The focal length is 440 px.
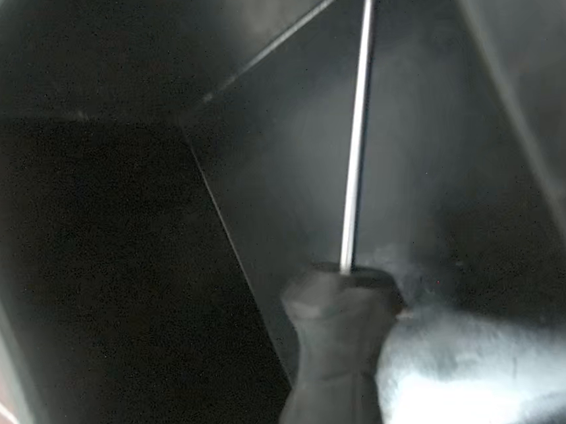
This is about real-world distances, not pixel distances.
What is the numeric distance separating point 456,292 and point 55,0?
0.373 ft

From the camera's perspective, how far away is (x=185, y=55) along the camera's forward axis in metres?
0.124

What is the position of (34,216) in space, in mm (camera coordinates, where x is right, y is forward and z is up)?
(-58, 108, -1)

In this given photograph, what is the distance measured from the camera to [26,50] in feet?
0.316

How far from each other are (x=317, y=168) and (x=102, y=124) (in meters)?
0.065

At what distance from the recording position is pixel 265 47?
138mm

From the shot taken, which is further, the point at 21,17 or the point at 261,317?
the point at 261,317

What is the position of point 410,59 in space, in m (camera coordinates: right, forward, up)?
(0.035, 0.119, 0.039)

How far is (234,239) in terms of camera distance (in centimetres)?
15.9

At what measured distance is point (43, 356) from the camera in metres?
0.099

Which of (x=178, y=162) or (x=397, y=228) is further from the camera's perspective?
(x=178, y=162)

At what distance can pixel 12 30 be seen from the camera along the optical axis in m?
0.090

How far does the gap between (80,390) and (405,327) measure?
0.284ft

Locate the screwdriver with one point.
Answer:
(333,381)

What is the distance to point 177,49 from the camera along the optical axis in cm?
11.9

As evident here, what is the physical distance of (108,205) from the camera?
0.412ft

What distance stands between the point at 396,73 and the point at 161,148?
0.078m

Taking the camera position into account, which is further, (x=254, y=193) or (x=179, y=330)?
(x=254, y=193)
